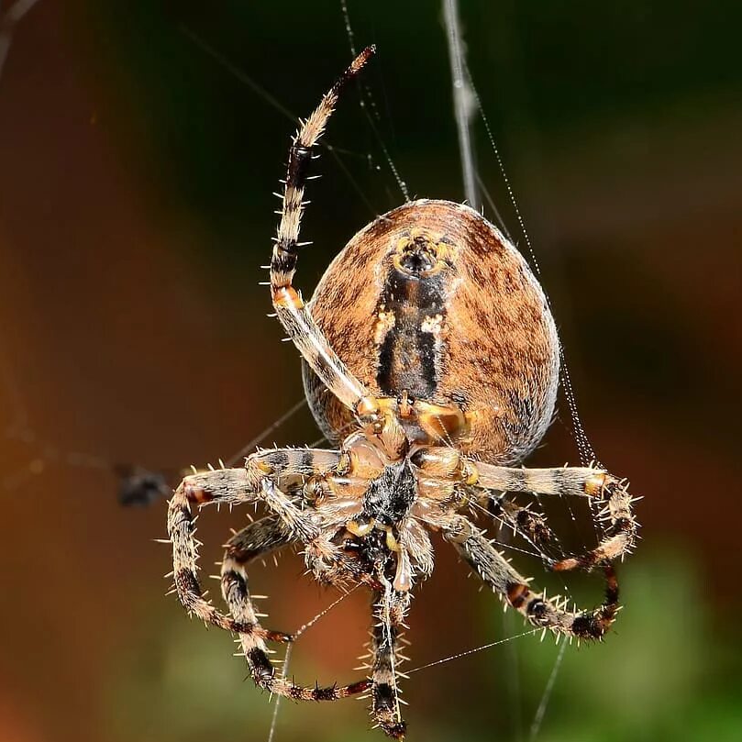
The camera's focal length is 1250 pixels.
How wide is the spider where the fingers would close on it, in mm? A rough figure will do.
Answer:
21 mm.
Let me know the length of the spider. In mm, please. A rough figure will do.
Answer:
32 mm.
